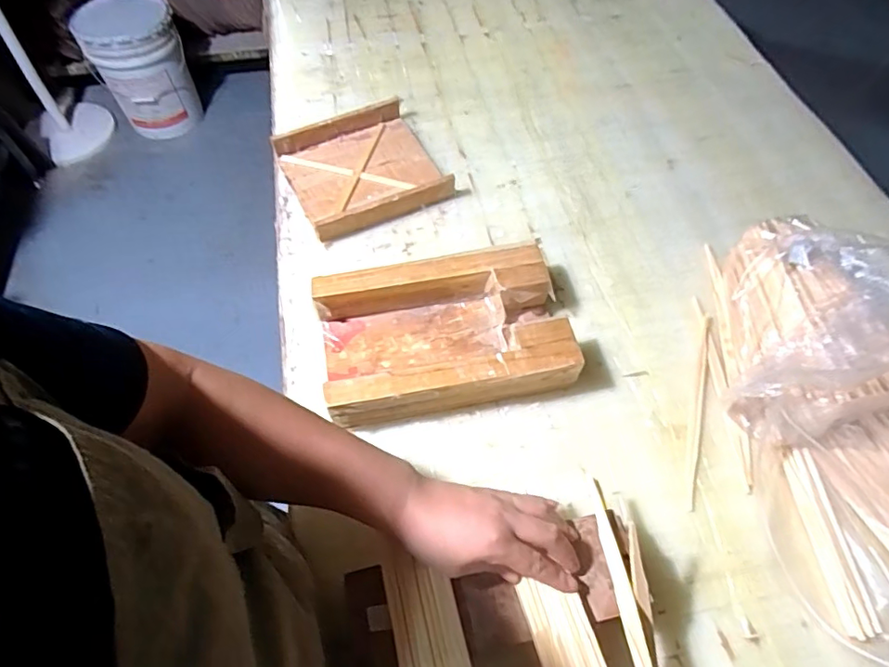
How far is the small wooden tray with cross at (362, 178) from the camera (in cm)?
77.4
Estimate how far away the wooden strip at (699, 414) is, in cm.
59.7
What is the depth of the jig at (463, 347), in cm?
60.6
